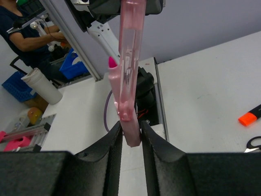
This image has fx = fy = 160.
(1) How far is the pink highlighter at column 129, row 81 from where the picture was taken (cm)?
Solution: 9.8 cm.
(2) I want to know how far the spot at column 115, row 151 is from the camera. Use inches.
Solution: It's roughly 4.0 in from the lens.
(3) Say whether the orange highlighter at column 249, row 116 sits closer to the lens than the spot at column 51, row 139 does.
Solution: yes
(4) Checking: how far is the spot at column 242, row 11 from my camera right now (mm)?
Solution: About 618 mm from the camera.
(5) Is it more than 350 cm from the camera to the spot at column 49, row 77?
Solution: no
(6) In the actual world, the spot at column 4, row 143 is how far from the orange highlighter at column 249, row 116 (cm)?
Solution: It comes to 99.9 cm.
